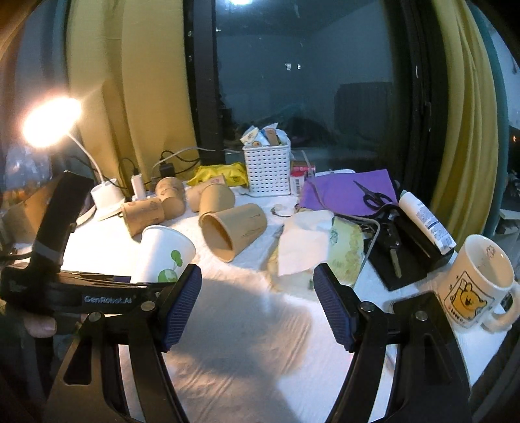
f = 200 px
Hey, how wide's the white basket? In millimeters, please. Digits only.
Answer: 95
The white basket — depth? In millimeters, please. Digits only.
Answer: 435
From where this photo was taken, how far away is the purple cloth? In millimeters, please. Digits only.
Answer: 372
